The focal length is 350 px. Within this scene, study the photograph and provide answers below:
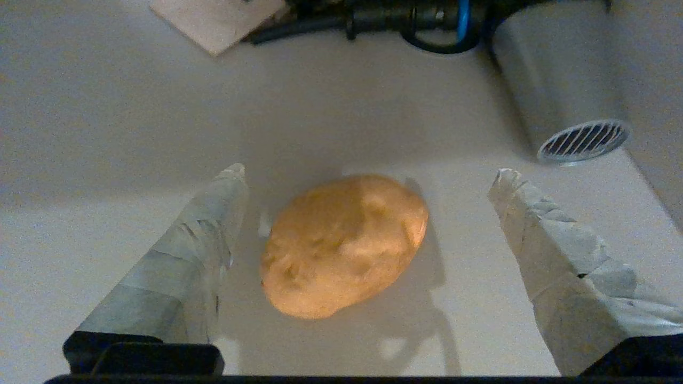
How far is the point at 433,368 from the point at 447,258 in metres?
0.068

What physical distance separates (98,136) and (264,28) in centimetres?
16.0

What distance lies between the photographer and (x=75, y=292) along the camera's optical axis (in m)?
0.223

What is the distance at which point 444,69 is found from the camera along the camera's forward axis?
301 millimetres

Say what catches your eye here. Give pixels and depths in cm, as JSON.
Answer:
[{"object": "round vented cylinder", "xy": [582, 142], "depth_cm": 25.5}, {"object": "potato", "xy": [344, 245], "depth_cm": 18.1}, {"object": "pale countertop", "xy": [106, 106], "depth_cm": 27.5}]

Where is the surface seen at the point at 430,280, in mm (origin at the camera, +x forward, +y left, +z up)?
(225, -56, -53)

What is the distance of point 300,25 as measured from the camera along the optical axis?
0.301 m

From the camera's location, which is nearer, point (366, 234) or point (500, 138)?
point (366, 234)

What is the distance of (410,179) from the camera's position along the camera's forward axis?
0.847ft

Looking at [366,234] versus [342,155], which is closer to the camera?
[366,234]

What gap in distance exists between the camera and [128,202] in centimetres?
24.6

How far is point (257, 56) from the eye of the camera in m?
0.298

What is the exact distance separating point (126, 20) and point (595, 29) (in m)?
0.377

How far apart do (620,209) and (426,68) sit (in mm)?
184

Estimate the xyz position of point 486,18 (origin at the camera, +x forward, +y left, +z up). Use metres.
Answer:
(0.293, -0.121, 0.151)

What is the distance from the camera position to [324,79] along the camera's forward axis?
0.292 m

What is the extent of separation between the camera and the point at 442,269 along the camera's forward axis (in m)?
0.229
